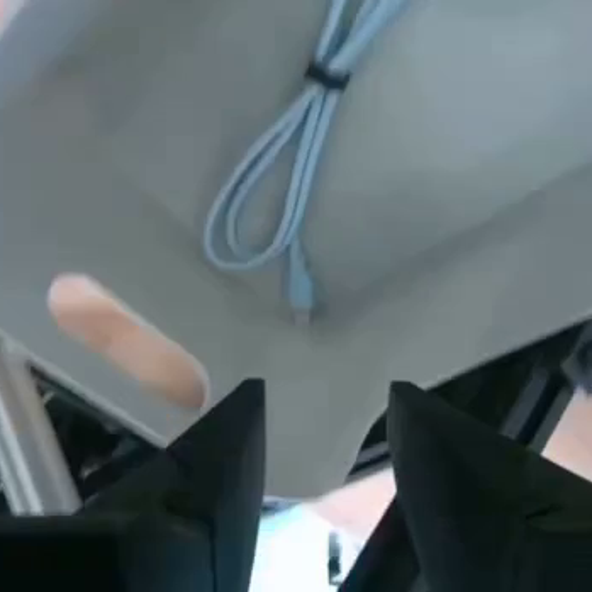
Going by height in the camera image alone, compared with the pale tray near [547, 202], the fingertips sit lower.
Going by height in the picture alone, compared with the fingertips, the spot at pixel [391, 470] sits lower.
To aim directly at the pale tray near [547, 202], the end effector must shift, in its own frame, up.
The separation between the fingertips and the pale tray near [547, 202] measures 116 millimetres.
